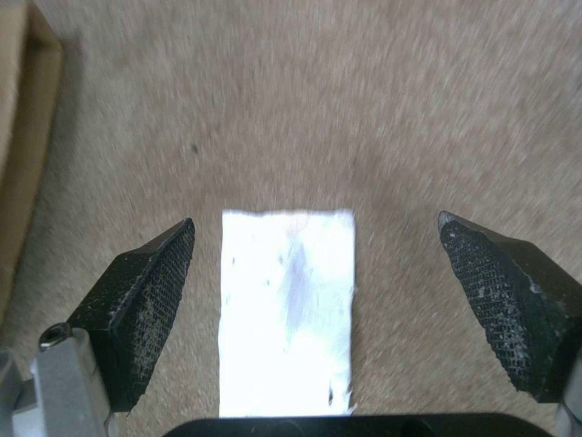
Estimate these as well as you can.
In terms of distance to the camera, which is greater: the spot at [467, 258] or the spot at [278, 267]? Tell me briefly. The spot at [278, 267] is further.
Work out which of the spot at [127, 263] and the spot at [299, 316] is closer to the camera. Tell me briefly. The spot at [127, 263] is nearer the lens.
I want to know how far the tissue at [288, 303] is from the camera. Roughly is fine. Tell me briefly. The tissue at [288, 303] sits about 22 cm away.
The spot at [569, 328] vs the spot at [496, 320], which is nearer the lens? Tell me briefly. The nearer one is the spot at [569, 328].
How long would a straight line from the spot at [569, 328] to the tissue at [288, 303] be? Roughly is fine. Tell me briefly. 17 cm or so.
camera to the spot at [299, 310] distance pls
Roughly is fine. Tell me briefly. I'd say 22 cm.
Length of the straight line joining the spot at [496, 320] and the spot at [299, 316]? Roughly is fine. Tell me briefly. Around 15 cm.
